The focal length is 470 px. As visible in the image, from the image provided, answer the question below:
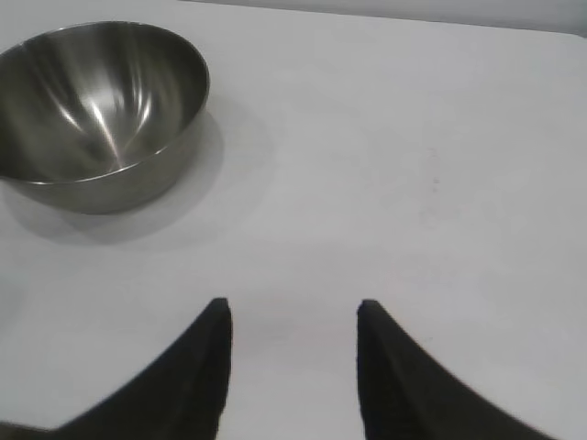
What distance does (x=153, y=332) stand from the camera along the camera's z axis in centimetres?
35.5

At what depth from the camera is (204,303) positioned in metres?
0.37

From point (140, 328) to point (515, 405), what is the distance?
0.27 meters

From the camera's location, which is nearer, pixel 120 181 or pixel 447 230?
pixel 120 181

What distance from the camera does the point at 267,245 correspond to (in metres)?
0.41

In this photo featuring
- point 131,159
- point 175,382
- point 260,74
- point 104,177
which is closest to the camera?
point 175,382

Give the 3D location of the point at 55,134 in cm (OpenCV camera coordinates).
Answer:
(-23.7, -7.5, 46.7)

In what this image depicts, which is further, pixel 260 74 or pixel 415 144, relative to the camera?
pixel 260 74

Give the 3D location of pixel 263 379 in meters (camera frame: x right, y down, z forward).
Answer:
(-0.023, 0.119, 0.333)

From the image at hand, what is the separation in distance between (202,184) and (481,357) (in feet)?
0.92

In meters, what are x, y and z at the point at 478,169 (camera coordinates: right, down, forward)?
(0.177, -0.040, 0.461)

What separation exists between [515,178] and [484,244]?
9.0 cm

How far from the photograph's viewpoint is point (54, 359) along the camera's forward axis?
34.3cm

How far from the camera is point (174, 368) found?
0.280ft

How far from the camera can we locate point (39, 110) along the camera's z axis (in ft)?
1.50

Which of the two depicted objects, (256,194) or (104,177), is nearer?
(104,177)

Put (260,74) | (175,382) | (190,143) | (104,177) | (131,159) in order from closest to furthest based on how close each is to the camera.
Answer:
(175,382) < (104,177) < (190,143) < (131,159) < (260,74)

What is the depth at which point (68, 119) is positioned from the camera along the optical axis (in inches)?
18.82

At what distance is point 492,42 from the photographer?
600 mm

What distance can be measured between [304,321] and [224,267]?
0.270ft

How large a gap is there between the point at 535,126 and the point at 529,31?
0.20 m

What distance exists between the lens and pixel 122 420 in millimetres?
69

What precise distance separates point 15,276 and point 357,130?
1.121 feet
